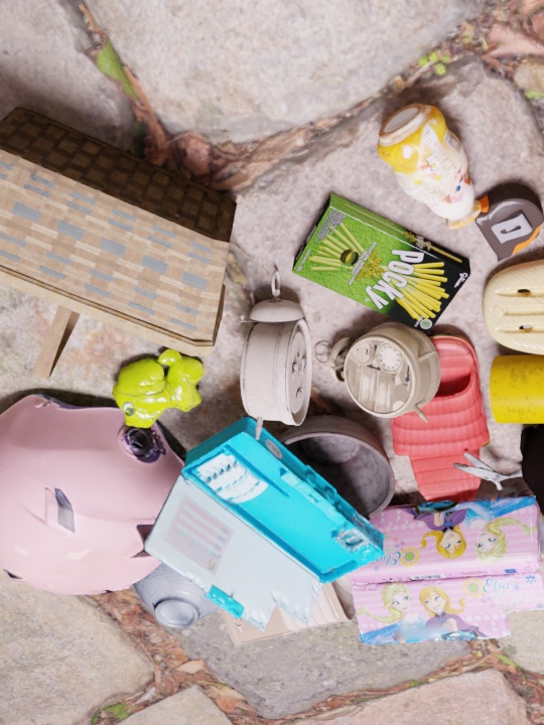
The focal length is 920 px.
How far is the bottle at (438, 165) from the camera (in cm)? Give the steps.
Endpoints: (395, 111), (468, 223)
True size ≈ 11.4 cm
Size in pixels = √((468 − 395)² + (223 − 111)²) = 134 px
Depth = focal length × true size / size in pixels = 920 × 11.4 / 134 = 78.3 cm
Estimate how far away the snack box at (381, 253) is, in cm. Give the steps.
Endpoints: (309, 231), (451, 300)
True size ≈ 14.8 cm
Size in pixels = √((451 − 309)² + (300 − 231)²) = 158 px
Depth = focal length × true size / size in pixels = 920 × 14.8 / 158 = 86.2 cm
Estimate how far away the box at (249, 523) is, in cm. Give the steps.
Endpoints: (191, 448), (342, 576)
True size ≈ 20.8 cm
Size in pixels = √((342 − 191)² + (576 − 448)²) = 198 px
Depth = focal length × true size / size in pixels = 920 × 20.8 / 198 = 96.6 cm
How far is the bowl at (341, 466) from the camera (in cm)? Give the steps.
Endpoints: (291, 427), (383, 510)
True size ≈ 13.5 cm
Size in pixels = √((383 − 291)² + (510 − 427)²) = 124 px
Depth = focal length × true size / size in pixels = 920 × 13.5 / 124 = 100.2 cm
